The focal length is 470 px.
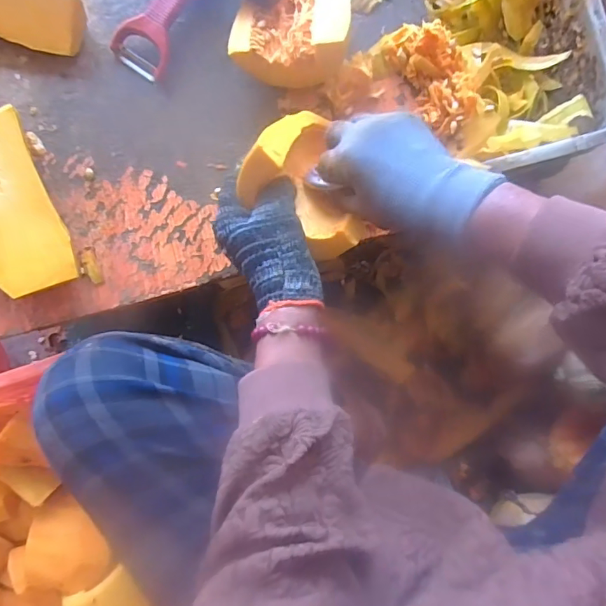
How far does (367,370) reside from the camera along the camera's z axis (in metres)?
0.76

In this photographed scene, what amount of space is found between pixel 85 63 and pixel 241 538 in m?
0.48

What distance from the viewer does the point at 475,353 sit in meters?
0.71

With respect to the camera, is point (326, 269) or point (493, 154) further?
point (326, 269)

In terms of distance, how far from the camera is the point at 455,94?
0.46 m

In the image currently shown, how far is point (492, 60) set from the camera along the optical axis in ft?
1.75

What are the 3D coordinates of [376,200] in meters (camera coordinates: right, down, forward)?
(0.057, -0.077, 0.359)

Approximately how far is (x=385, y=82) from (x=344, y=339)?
39.5cm

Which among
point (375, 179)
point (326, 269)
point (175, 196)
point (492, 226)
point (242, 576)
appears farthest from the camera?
point (326, 269)

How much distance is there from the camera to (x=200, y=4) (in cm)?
48.8

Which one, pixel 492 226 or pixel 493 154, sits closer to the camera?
pixel 492 226

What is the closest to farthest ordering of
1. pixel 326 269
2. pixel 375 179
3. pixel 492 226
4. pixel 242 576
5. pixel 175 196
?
pixel 242 576 → pixel 492 226 → pixel 375 179 → pixel 175 196 → pixel 326 269

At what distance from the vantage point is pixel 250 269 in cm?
37.7

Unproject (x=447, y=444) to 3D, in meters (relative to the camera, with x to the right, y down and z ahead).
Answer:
(0.225, 0.219, 0.724)

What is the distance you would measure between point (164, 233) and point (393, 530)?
1.117 feet

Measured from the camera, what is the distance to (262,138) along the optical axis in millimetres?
364

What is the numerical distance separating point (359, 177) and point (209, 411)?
0.21 meters

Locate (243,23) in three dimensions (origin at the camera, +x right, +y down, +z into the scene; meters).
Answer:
(-0.054, -0.261, 0.450)

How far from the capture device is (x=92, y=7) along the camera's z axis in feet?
1.62

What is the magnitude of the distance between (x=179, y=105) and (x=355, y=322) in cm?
41.2

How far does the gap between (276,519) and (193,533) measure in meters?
0.07

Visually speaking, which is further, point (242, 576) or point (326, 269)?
point (326, 269)

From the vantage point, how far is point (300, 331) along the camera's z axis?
35.7cm
